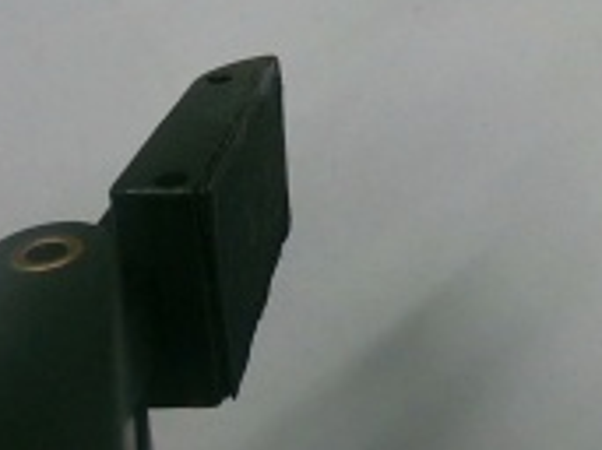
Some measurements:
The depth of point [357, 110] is 16.0 cm.
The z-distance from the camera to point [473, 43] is 16.7 cm.
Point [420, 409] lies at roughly 13.1 cm from the camera.
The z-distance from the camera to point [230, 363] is 8.6 cm.
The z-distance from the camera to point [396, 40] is 16.9 cm.
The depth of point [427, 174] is 15.2 cm.
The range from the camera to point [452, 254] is 14.3 cm.
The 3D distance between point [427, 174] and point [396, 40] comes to 3.6 cm.
